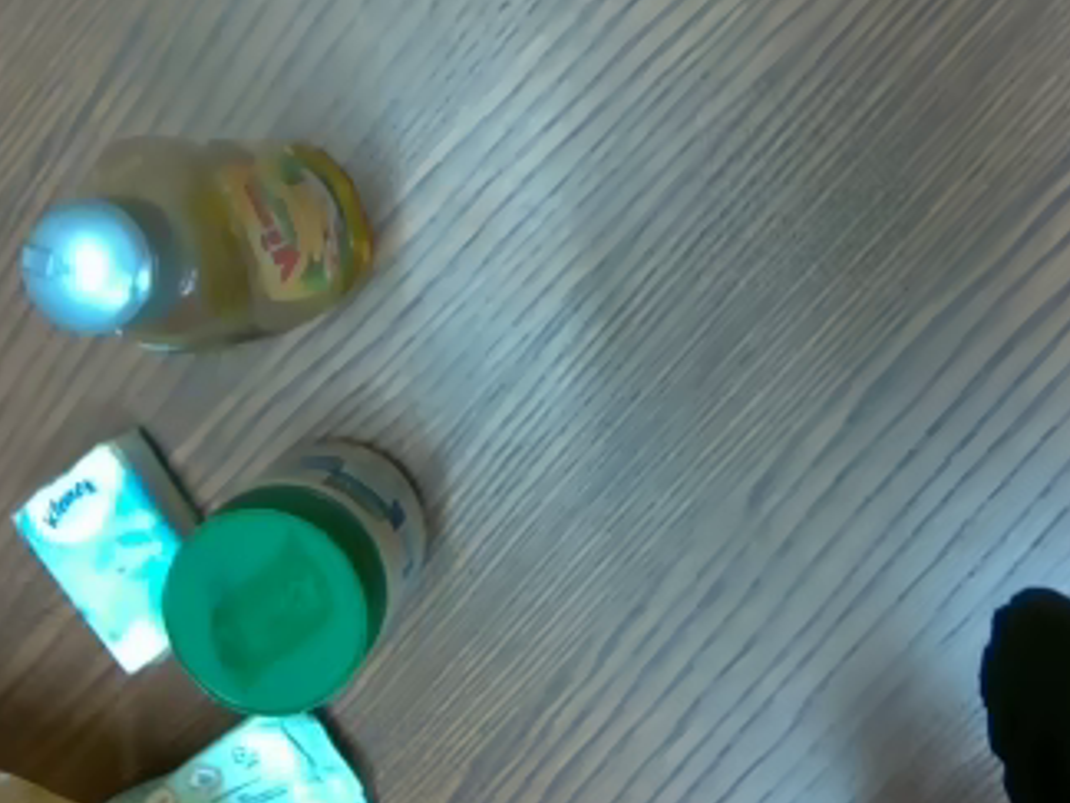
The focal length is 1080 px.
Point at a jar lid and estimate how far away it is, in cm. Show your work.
Pixel: (269, 619)
Opposite edges: (190, 536), (342, 688)
Size in pixels = √((342 - 190)² + (688 - 536)²) = 215 px
Real size ≈ 6.5 cm
Depth = focal length × real size / size in pixels = 1080 × 6.5 / 215 = 32.7 cm
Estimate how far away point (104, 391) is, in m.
0.42
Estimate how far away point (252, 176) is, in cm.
31.0
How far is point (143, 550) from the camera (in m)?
0.39
